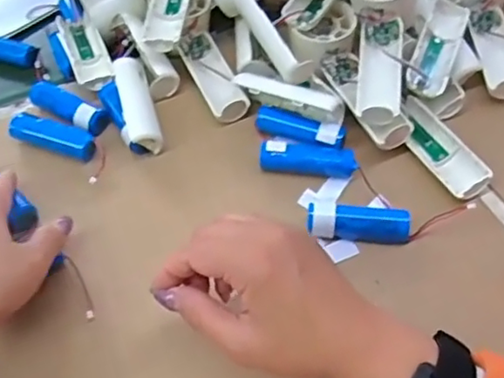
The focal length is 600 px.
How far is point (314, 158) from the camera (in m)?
0.460
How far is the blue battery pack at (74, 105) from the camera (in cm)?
51.8
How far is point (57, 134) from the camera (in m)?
0.489
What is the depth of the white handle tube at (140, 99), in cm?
51.3
